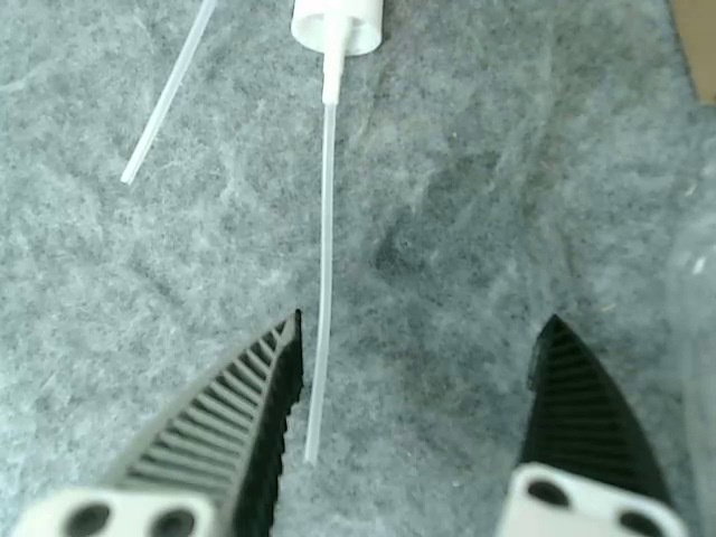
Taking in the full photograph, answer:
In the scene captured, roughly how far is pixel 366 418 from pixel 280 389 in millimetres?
35

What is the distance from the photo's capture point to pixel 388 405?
130mm

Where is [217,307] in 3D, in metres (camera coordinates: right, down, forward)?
(-0.038, 0.009, 0.137)

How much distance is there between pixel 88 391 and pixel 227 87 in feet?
0.306

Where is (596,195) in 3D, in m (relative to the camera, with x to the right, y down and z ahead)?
(0.058, -0.019, 0.123)

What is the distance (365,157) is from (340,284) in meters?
0.034

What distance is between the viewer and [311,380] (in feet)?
0.435

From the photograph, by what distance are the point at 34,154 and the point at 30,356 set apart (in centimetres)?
5.8

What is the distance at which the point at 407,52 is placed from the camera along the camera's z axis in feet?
0.428

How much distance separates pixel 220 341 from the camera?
0.450 feet

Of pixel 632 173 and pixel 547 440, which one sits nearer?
pixel 547 440

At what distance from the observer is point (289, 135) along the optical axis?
134mm

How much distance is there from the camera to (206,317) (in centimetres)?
13.8

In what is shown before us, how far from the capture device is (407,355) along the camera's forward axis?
5.08 inches

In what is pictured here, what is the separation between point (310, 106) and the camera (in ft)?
0.439

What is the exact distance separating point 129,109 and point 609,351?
0.142 metres

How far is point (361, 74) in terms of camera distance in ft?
0.432

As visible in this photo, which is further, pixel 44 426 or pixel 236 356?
pixel 44 426

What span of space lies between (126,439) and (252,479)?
7.6 centimetres

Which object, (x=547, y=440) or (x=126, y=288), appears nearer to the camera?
(x=547, y=440)

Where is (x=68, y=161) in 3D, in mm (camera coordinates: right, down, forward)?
(-82, -32, 144)
